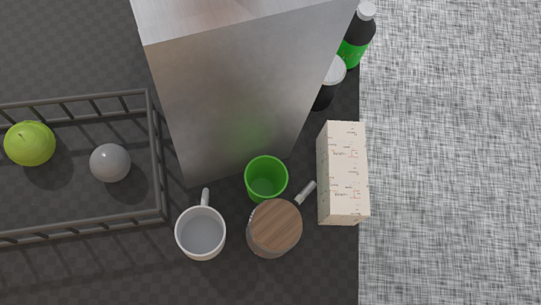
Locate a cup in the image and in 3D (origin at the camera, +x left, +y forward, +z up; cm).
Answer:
(265, 178), at (0.9, 80.8, -4.7)

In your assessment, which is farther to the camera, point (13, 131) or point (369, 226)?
point (369, 226)

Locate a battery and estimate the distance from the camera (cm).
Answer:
(305, 192), 79.7 cm

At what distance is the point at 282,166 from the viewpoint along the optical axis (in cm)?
72.5

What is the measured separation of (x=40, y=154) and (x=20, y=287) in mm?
217

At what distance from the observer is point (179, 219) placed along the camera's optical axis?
698 mm

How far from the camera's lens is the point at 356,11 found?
776mm

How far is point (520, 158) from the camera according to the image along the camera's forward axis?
1.606 meters

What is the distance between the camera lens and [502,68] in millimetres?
1721

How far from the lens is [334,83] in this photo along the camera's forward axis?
754mm

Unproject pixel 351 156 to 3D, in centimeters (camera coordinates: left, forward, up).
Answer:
(-13.4, 73.8, -0.7)

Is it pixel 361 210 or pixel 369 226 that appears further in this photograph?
pixel 369 226

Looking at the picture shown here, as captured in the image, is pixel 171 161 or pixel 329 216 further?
pixel 171 161

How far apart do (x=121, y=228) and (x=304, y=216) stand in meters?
0.317

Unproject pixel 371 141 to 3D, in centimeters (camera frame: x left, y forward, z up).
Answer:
(-35.5, 156.7, 4.0)

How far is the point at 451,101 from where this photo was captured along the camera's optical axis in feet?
5.419

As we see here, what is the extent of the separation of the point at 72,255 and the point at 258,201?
0.321 m

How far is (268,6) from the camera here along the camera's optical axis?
0.372 m

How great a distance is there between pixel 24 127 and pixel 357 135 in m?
0.551

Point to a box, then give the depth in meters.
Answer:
(342, 173), 0.726 meters

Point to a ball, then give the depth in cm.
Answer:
[110,163], 72.7 cm
